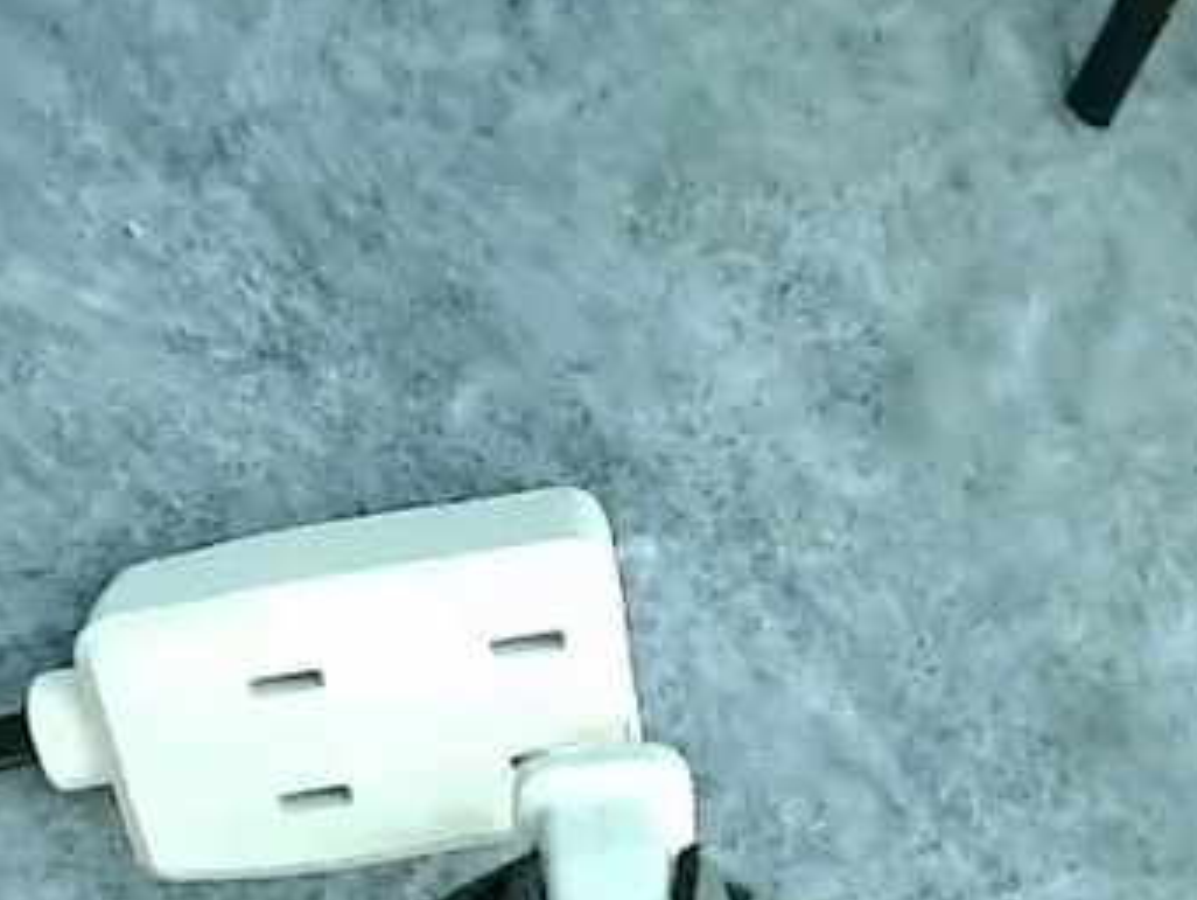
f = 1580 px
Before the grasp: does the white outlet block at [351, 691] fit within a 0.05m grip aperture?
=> yes
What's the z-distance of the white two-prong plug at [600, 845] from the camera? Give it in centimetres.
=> 13.5
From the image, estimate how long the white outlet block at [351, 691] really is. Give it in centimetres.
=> 5.6
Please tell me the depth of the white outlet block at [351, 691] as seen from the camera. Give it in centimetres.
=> 14.2
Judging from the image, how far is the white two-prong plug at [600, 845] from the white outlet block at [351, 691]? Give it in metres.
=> 0.027
